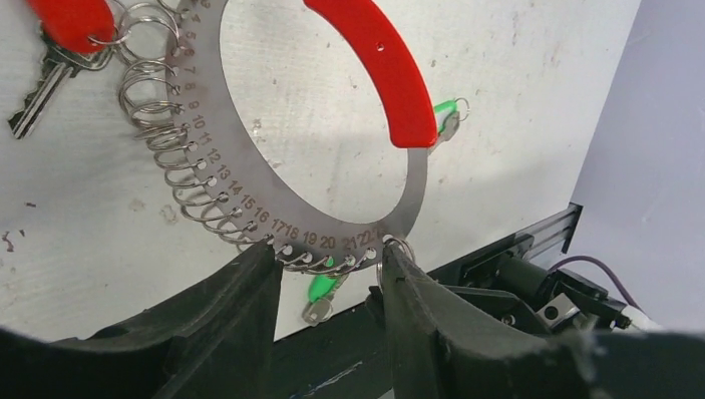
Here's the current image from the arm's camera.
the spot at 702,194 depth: 648 millimetres
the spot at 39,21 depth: 143 millimetres
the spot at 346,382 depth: 388 millimetres
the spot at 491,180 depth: 462 millimetres
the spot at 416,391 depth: 75 millimetres
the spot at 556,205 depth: 675 millimetres
